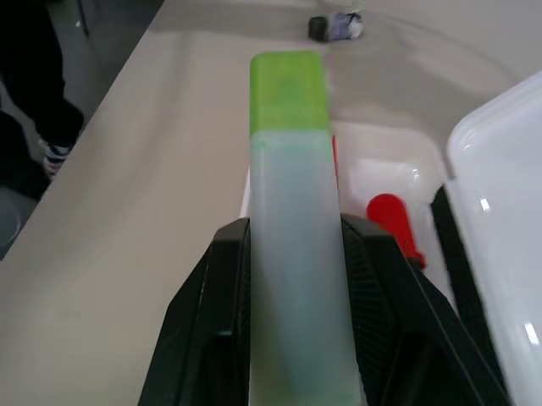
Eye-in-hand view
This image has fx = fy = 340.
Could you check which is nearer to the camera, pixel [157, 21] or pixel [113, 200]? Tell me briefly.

Pixel [113, 200] is the nearer one.

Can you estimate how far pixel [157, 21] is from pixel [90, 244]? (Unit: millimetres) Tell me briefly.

Straight line: 197 millimeters.

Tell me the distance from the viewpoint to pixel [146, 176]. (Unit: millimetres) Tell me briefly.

Estimated at 167 millimeters.

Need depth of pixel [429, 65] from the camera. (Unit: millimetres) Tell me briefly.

The depth is 244 millimeters.

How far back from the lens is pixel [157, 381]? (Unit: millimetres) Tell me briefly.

Somewhere near 54 millimeters.

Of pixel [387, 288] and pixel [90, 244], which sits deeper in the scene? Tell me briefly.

Pixel [90, 244] is the farther one.

